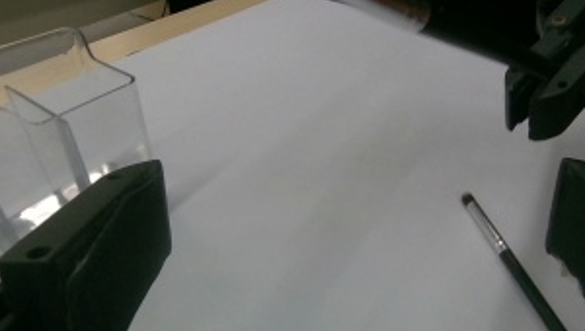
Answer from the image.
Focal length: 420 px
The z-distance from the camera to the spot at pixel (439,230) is 26 cm.
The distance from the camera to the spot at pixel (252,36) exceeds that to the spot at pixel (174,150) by 17 cm.
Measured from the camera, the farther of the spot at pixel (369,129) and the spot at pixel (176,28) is the spot at pixel (176,28).
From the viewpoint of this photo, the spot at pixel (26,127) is 19 cm away.
